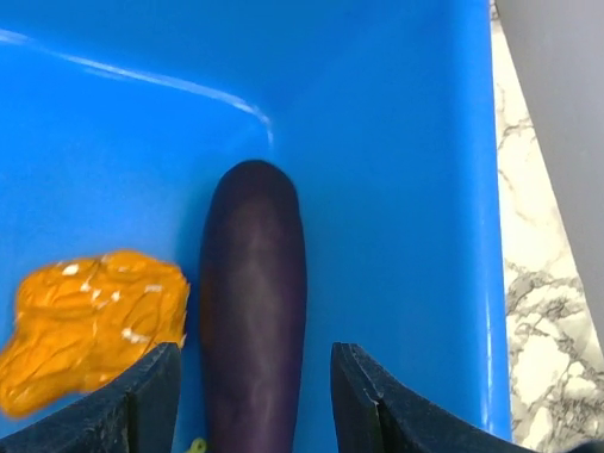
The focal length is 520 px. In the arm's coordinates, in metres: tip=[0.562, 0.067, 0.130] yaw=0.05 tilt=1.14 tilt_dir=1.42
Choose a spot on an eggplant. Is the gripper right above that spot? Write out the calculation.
Eggplant: pixel (253, 274)
Going straight down, the gripper lands at: (174, 373)
Gap right in the image ≈ 0.023 m
Gap up in the image ≈ 0.040 m
Image right, in the arm's axes = (cos(yaw), sin(yaw)) = (cos(0.05), sin(0.05)) = (0.999, 0.050)
Image up, in the arm's axes = (-sin(yaw), cos(yaw)) = (-0.050, 0.999)
Move = gap right × image right + gap up × image up = 0.023 × (0.999, 0.050) + 0.040 × (-0.050, 0.999) = (0.021, 0.041) m
Goal = tip + move = (0.562, 0.067) + (0.021, 0.041) = (0.583, 0.108) m
Distance to move = √(0.021² + 0.041²) = 0.046 m
Lined up (within 0.02 m)? 0.046 ≥ 0.02, so no
